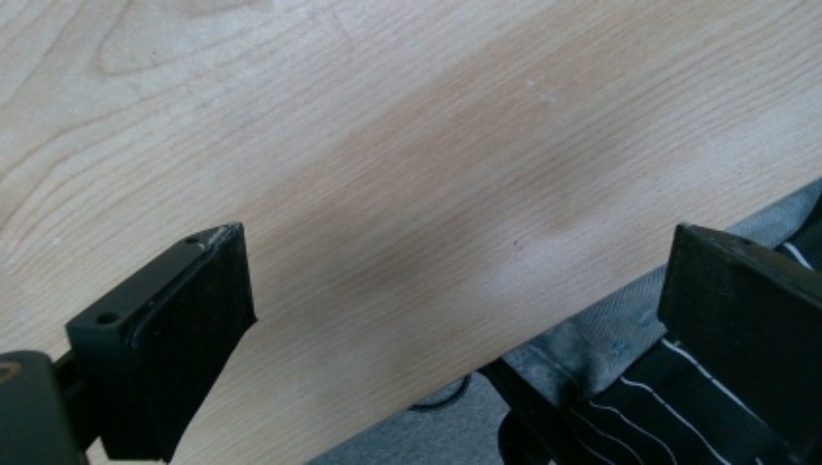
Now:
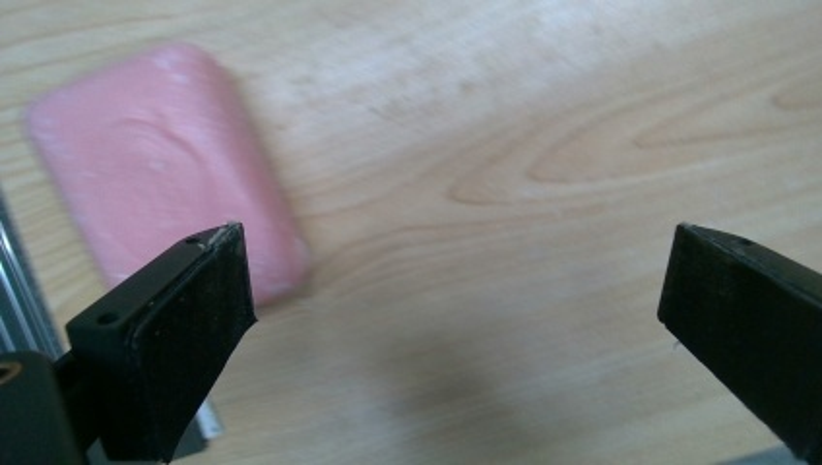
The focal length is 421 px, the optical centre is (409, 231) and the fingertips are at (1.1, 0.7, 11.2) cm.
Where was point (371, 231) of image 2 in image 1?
[23, 148]
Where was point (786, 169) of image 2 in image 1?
out of view
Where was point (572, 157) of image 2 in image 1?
out of view
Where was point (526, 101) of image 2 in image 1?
out of view
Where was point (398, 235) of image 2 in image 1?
[56, 142]
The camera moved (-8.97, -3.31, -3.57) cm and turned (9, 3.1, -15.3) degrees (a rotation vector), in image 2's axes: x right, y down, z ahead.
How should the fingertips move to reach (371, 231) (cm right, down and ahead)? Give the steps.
Match in image 1: (23, 148)
Lens distortion: small
Corrected for the turn = (23, 148) rotated by (-9, -3.1, 15.3) degrees = (23, 110)
Disparity in x = 23 - 371 = -348 px
Pixels from centre = 23 - 409 = -386 px
Depth = (focal length · move right - pixels from centre · move ahead) / disparity = (421 · (-8.97) - (-386) · (-3.57)) / (-348) = (-3776.37 - 1378.02) / (-348) = -5154.39 / (-348) = 14.8 cm
Right of the camera = (x - centre x) · depth / focal length = (371 - 409) · 14.8 / 421 = -1.3 cm
Down from the camera = (y - centre y) · depth / focal length = (231 - 231) · 14.8 / 421 = 0.0 cm
From the fingertips = (right, down, depth) - fingertips = (-1.3, 0.0, 14.8) - (1.1, 0.7, 11.2) = (-2.4, -0.7, 3.6) cm
Would closing now pinch that exact spot? no
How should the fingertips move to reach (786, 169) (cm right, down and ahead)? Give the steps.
Match in image 1: out of view, so can't triangulate
Depth ≈ 14.9 cm
Right of the camera ≈ 13.5 cm
Down from the camera ≈ -2.2 cm
From the fingertips = (right, down, depth) - fingertips = (13.5, -2.2, 14.9) - (1.1, 0.7, 11.2) = (12.4, -2.9, 3.7) cm
Would closing now pinch that exact spot? no
